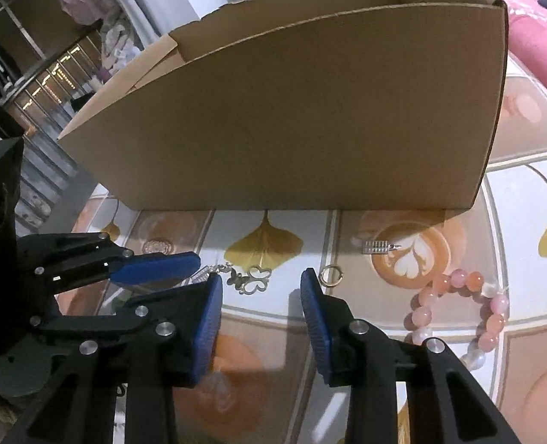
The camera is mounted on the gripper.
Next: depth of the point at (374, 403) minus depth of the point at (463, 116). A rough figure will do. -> -3 centimeters
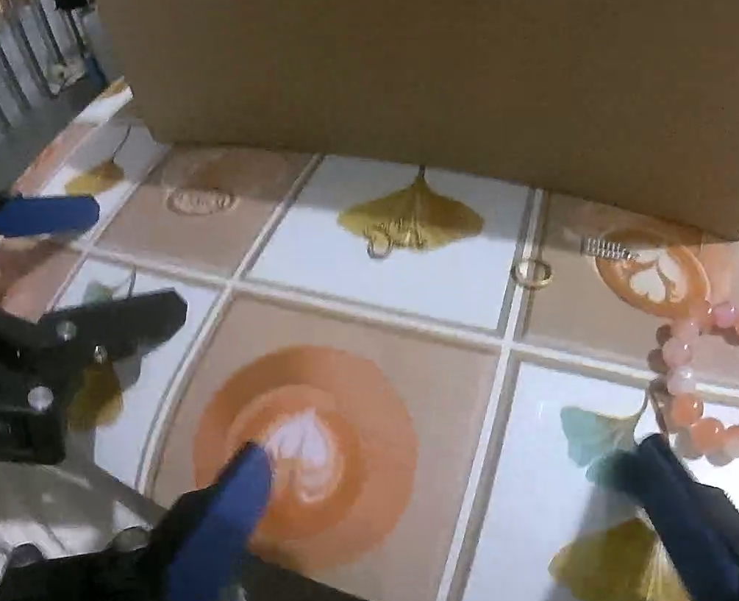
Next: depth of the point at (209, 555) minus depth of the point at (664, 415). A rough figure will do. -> -3 centimeters
